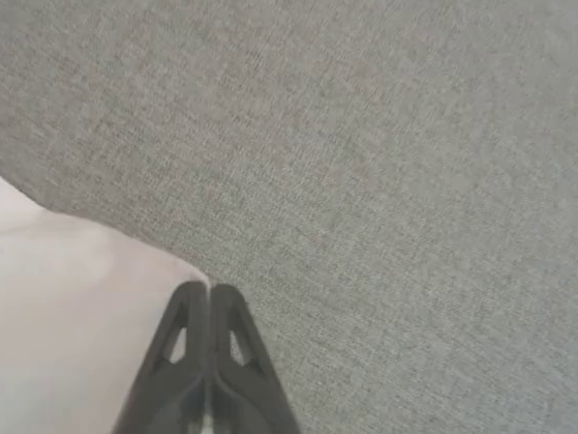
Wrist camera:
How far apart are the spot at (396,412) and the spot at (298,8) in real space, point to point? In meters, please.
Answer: 0.149 meters
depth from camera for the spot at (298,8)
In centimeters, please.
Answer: 20.1 centimeters
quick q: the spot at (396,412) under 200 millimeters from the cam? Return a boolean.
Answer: true
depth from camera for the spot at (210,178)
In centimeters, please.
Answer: 17.0 centimeters
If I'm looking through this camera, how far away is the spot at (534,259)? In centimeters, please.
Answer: 20.9 centimeters
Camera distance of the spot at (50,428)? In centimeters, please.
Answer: 12.6 centimeters
